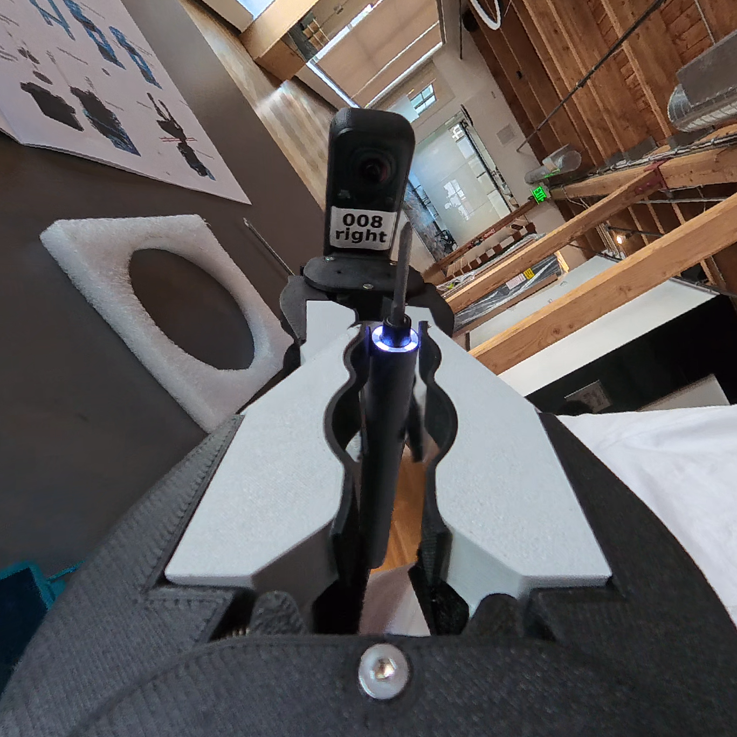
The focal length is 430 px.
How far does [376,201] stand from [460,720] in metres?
0.25

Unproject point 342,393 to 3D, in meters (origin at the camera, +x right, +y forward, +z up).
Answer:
(-0.005, 0.102, -0.006)

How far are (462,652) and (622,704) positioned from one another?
1.8cm

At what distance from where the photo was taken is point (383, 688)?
0.171 feet

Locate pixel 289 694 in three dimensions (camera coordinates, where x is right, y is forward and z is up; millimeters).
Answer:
(-8, 49, -36)

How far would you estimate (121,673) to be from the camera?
0.06 metres

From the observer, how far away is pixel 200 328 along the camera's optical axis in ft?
0.89

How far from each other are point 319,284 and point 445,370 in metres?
0.15

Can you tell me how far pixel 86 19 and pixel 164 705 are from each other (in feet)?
1.54

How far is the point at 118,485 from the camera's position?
0.585 ft

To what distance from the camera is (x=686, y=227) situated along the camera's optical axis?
85.01 inches

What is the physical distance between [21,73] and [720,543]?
439mm

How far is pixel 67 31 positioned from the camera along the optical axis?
31.8cm

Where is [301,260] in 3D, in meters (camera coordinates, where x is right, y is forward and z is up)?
(-0.067, 0.459, 0.112)

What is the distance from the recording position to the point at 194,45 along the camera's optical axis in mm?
540

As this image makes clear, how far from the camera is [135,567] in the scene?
0.223ft

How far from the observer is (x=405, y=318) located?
0.14 meters
